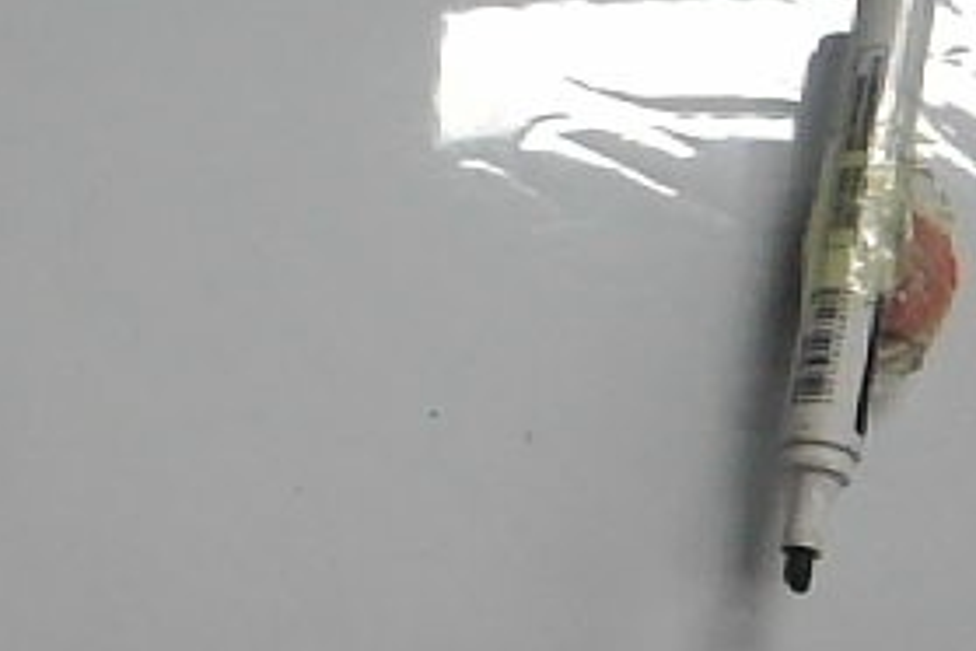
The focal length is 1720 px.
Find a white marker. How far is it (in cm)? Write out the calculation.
Pixel: (855, 239)
Endpoints: (806, 252), (898, 270)
Apparent span = √((898 − 806)² + (270 − 252)²) = 94 px
Real span ≈ 1.7 cm
Depth = focal length × real span / apparent span = 1720 × 1.7 / 94 = 31.1 cm
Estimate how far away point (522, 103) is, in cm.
36.2
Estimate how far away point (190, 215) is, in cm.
35.5
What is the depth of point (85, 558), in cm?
33.2
